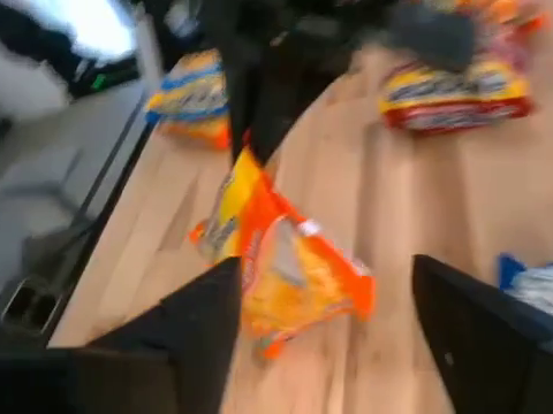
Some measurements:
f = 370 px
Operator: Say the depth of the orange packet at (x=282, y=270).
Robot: 192 mm
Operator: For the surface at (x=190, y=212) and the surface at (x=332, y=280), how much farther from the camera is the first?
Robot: 230 mm
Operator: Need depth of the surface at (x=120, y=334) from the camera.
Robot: 63 mm
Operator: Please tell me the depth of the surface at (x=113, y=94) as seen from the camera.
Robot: 717 mm
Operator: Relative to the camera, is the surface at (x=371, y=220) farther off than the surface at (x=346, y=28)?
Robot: Yes
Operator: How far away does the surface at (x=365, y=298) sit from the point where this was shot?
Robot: 182 mm
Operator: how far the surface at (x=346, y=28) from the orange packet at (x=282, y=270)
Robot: 118 mm
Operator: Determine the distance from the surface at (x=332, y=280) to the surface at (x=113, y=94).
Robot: 678 mm
